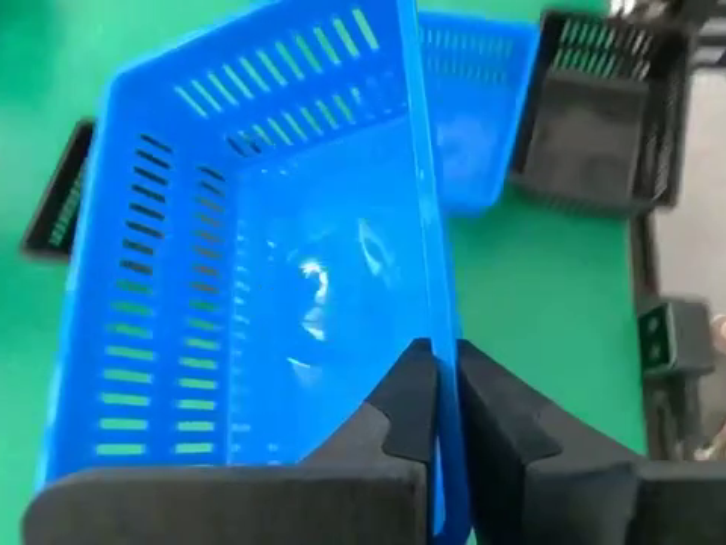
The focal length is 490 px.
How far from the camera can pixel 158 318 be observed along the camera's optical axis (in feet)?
0.56

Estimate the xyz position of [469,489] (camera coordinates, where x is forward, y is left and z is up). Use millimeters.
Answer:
(84, -19, -38)

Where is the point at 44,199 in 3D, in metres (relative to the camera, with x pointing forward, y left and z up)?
(0.358, 0.222, 0.051)

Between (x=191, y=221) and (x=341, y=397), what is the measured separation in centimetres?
8.9

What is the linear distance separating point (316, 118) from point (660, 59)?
325mm

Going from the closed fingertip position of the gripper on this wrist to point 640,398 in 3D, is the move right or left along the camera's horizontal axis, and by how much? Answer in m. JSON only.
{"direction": "right", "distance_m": 0.169}

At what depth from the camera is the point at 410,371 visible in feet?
0.28

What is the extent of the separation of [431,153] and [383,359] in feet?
0.25

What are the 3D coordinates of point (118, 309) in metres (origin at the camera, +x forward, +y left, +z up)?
(0.160, 0.077, -0.012)

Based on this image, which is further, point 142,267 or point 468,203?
point 468,203

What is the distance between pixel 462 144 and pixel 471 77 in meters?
0.06

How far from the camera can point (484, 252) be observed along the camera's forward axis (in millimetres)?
368

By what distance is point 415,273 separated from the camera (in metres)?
0.17

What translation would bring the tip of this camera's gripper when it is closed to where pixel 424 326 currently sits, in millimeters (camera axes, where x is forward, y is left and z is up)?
(50, -2, 3)

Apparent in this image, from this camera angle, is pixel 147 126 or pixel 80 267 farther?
pixel 147 126

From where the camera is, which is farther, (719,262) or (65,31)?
(719,262)

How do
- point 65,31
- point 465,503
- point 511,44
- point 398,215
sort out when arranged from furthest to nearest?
point 65,31 → point 511,44 → point 398,215 → point 465,503

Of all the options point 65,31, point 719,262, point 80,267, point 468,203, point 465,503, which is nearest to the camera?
point 465,503

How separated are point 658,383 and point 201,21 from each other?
0.51m

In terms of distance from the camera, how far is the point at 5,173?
0.45 metres

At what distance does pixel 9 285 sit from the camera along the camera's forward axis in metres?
0.41

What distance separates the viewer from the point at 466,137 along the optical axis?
394 millimetres

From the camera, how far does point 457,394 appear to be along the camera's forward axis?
90mm

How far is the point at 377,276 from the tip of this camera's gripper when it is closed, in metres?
0.07

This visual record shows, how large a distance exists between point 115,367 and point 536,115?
0.36 m

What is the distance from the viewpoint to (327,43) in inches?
6.66

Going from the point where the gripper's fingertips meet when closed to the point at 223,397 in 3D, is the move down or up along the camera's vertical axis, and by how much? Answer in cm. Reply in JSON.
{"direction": "down", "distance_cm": 2.6}
